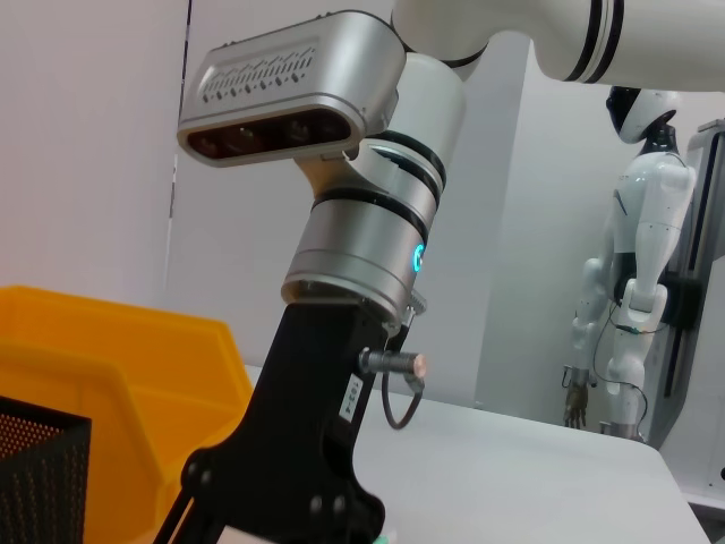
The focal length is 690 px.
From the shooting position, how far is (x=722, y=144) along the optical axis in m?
1.87

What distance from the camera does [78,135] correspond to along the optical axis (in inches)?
25.84

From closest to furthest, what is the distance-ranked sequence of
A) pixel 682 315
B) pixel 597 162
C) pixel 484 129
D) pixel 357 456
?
pixel 357 456 → pixel 484 129 → pixel 682 315 → pixel 597 162

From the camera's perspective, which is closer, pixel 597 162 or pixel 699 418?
pixel 699 418

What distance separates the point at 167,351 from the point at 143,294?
0.33 meters

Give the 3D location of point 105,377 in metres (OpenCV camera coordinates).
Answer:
(-0.136, 0.056, 0.381)

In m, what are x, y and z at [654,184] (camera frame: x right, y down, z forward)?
(0.772, -0.235, 1.796)

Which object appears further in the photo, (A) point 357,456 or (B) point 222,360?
(A) point 357,456

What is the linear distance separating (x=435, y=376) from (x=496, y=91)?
0.33m

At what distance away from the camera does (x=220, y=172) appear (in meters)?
0.83

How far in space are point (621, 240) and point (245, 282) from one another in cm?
144.1

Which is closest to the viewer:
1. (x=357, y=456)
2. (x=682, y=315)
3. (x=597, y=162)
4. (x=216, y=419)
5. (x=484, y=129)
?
(x=216, y=419)

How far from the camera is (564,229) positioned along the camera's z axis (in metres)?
2.43

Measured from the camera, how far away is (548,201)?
2.43m

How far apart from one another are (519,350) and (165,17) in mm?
1995

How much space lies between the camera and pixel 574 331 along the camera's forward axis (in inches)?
91.75

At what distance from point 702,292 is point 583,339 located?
485 mm

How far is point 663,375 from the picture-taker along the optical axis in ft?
6.33

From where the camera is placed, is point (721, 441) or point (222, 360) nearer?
point (222, 360)

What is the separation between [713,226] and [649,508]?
151.5 centimetres

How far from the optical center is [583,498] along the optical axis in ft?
1.88

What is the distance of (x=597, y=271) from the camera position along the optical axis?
7.223 feet

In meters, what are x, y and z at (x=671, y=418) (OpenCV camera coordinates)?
(0.873, 0.397, 1.924)
